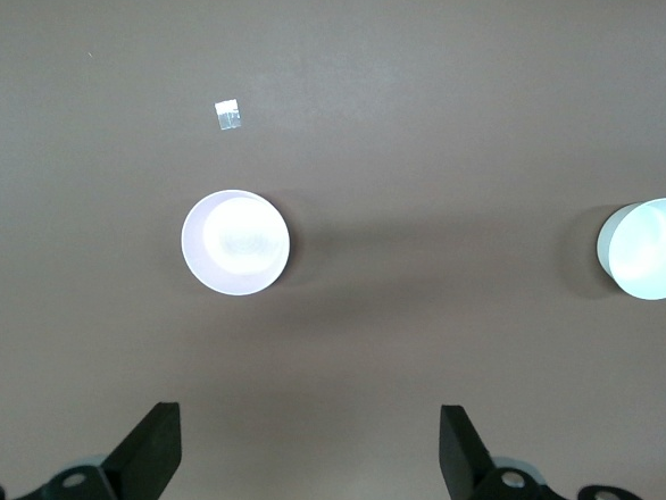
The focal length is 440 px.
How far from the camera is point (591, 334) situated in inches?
21.94

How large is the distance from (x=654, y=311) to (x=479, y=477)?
1.888 feet

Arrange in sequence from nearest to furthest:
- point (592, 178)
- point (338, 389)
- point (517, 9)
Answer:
point (517, 9) → point (592, 178) → point (338, 389)

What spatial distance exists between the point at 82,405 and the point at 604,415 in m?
0.695

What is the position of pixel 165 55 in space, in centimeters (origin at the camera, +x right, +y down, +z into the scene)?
(-18.3, -21.3, 47.8)

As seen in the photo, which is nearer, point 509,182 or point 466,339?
point 509,182

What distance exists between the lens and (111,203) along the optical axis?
0.519m

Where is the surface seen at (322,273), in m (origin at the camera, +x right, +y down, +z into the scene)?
(-0.013, 0.028, 0.539)

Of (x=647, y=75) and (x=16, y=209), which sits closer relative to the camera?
(x=647, y=75)

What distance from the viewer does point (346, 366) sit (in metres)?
0.568

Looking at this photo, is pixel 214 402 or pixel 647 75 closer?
pixel 647 75

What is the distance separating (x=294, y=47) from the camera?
0.477m

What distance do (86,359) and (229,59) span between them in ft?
1.353

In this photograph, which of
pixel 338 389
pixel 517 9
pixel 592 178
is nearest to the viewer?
pixel 517 9

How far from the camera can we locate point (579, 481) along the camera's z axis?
0.609 metres

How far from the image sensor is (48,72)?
0.483 m

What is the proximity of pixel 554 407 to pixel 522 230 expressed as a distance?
250 millimetres

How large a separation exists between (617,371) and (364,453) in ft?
1.159

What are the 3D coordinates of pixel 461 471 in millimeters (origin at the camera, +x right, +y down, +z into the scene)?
(35, 61, 120)

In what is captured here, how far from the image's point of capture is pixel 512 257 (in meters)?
0.534

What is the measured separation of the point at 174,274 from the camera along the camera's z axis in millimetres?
540

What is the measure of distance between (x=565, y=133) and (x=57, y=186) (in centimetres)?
59.2

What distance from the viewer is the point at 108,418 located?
0.587 metres
